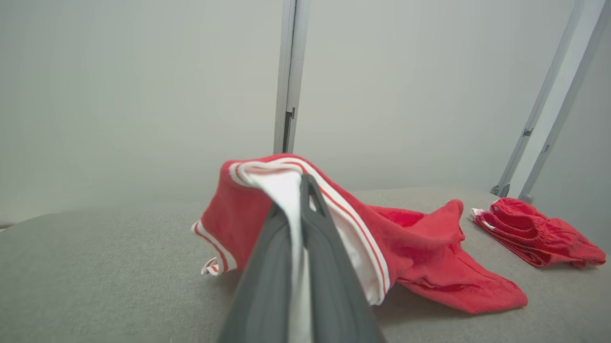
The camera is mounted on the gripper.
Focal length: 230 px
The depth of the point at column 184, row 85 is 60.6 cm.
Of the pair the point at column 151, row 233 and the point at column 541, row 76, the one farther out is the point at column 541, row 76.
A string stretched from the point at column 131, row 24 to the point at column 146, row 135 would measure 27.0 cm.
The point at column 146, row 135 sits 62.8 cm from the camera.
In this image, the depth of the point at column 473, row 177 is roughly 100.4 cm.
